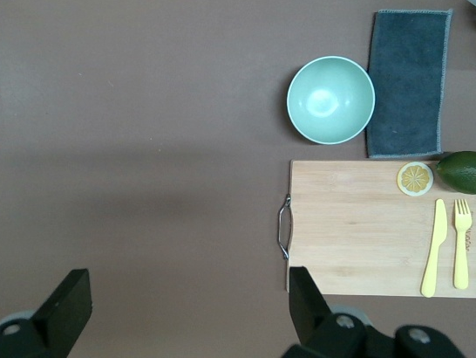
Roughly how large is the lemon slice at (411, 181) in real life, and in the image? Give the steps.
Real size ~ 5.8 cm
Opposite edges: (402, 191), (427, 166)
Apparent size = sqrt((427 - 402)**2 + (191 - 166)**2) = 35 px
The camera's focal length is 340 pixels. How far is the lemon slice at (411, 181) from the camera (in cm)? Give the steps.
Distance = focal length * real size / apparent size = 340 * 5.8 / 35 = 56.3 cm
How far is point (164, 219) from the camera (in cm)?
59.9
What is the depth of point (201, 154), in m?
0.584
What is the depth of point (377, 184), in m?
0.565
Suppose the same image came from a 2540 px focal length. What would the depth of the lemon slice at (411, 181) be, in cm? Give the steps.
Distance = focal length * real size / apparent size = 2540 * 5.8 / 35 = 420.9 cm
